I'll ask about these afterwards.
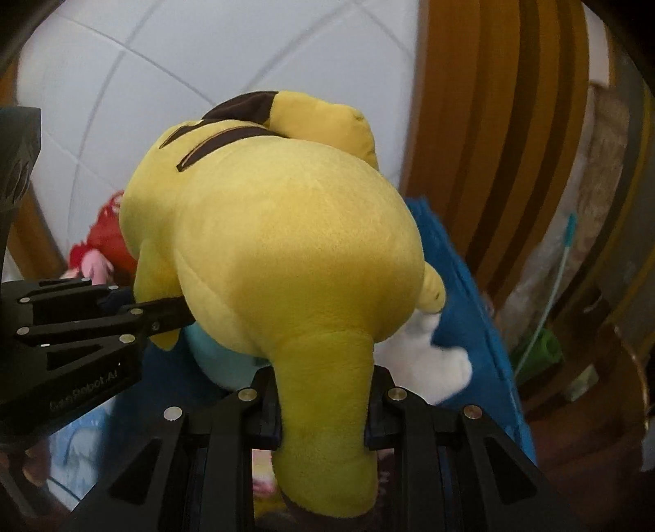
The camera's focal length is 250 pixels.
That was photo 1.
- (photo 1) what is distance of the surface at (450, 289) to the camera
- 316 mm
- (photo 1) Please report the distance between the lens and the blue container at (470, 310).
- 267 mm
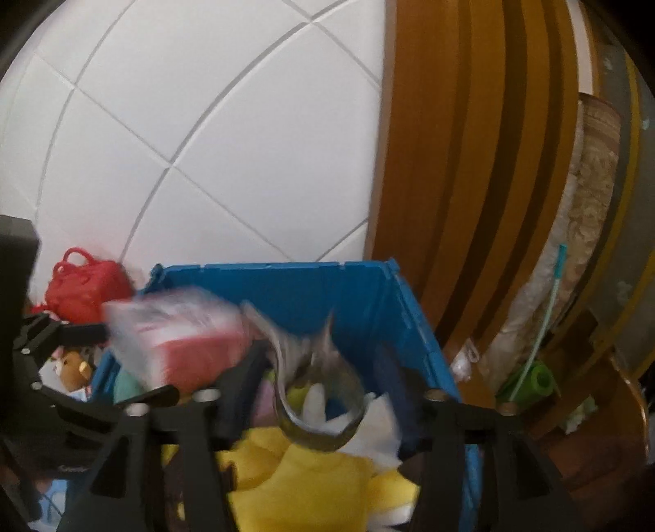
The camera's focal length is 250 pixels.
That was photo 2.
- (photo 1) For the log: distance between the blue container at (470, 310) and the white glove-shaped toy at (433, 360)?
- 77 mm
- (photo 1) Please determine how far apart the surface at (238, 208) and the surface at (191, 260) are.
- 30 mm
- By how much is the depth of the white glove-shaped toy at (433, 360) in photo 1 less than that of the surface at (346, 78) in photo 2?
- 118 mm
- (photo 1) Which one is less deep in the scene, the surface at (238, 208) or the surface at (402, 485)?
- the surface at (402, 485)
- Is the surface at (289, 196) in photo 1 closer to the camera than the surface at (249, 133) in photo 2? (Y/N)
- Y
